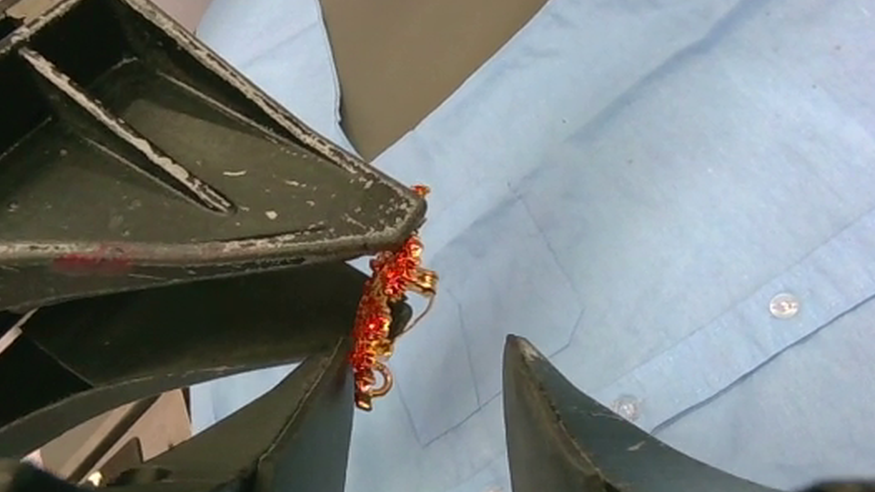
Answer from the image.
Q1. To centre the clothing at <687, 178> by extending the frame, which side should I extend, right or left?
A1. right

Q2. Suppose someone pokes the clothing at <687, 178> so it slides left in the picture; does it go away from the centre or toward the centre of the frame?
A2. toward the centre

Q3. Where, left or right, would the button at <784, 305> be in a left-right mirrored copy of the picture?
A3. left

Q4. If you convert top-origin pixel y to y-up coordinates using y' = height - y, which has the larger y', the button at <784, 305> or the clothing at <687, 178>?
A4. the clothing

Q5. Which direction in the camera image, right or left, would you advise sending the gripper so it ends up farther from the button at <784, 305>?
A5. left

